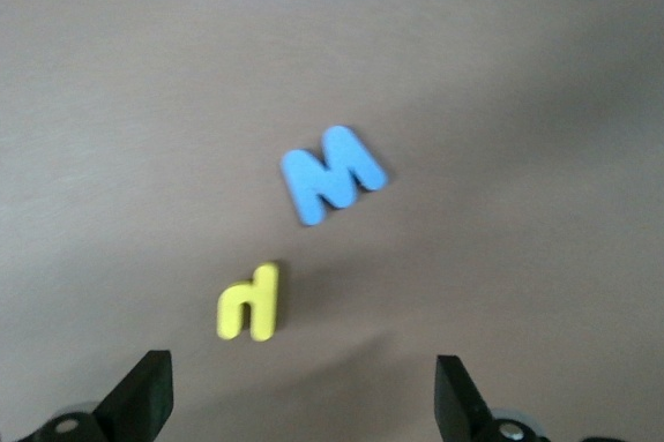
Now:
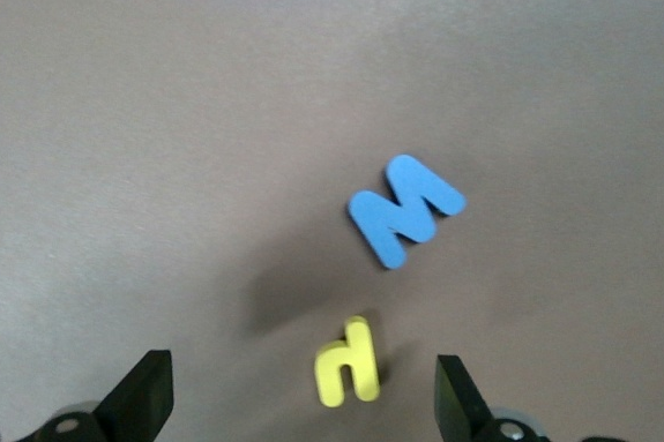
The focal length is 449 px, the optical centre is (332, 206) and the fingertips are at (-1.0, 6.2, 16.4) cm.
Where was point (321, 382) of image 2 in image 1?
[222, 314]
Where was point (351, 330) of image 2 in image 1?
[260, 273]
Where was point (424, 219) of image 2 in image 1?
[346, 188]
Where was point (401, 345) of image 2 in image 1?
[304, 295]
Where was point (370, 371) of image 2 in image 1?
[269, 311]
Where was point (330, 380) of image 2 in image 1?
[230, 314]
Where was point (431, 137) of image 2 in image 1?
[368, 118]
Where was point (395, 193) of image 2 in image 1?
[325, 158]
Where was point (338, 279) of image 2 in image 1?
[260, 227]
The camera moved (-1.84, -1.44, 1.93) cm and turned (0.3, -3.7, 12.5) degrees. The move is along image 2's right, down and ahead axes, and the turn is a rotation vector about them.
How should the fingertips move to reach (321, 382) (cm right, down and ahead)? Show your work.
Same point in image 1: (222, 314)
Lens distortion: small
Corrected for the turn = (222, 314) rotated by (-0.3, 3.7, -12.5) degrees = (278, 333)
Shift in y = 333 - 382 = -49 px
Pixels from centre = 333 - 206 = 127 px
Depth = (focal length * move down - pixels from centre * move ahead) / shift = (449 * (-1.44) - 127 * 1.93) / (-49) = (-646.56 - 245.11) / (-49) = -891.67 / (-49) = 18.2 cm
Right of the camera = (x - centre x) * depth / focal length = (321 - 332) * 18.2 / 449 = -0.4 cm
Down from the camera = (y - centre y) * depth / focal length = (382 - 206) * 18.2 / 449 = 7.1 cm
Offset = (right, down, depth) - fingertips = (-0.4, 7.1, 18.2) - (-1.0, 6.2, 16.4) = (0.6, 0.9, 1.8) cm
Between the fingers? no
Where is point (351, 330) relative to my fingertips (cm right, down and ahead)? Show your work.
Same point in image 1: (260, 273)
Lens distortion: small
Corrected for the turn = (260, 273) rotated by (-0.3, 3.7, -12.5) degrees = (306, 286)
Shift in x = 306 - 351 = -45 px
Pixels from centre = 306 - 332 = -26 px
Depth = (focal length * move right - pixels from centre * move ahead) / shift = (449 * (-1.84) - (-26) * 1.93) / (-45) = (-826.16 - (-50.18)) / (-45) = -775.98 / (-45) = 17.2 cm
Right of the camera = (x - centre x) * depth / focal length = (351 - 332) * 17.2 / 449 = 0.7 cm
Down from the camera = (y - centre y) * depth / focal length = (330 - 206) * 17.2 / 449 = 4.8 cm
Offset = (right, down, depth) - fingertips = (0.7, 4.8, 17.2) - (-1.0, 6.2, 16.4) = (1.7, -1.4, 0.8) cm
Between the fingers? maybe
